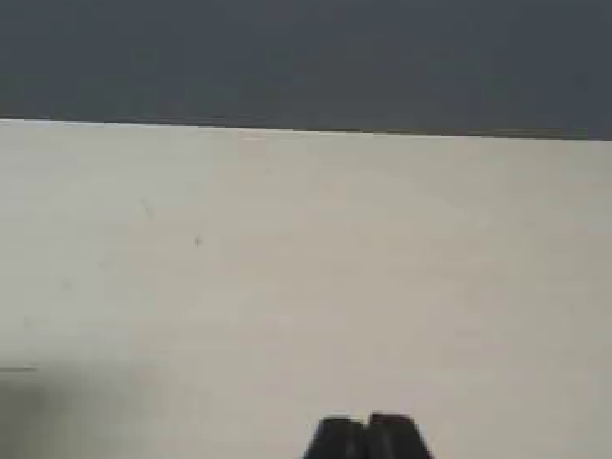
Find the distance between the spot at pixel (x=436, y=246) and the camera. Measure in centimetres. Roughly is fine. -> 53 cm.
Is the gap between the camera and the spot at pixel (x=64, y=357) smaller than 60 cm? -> Yes.
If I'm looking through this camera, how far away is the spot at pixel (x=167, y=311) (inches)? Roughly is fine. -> 18 in.
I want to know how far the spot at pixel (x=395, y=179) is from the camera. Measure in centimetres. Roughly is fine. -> 60 cm.
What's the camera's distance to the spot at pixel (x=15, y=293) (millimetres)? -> 474 mm.
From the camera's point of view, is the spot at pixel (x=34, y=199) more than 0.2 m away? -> Yes.
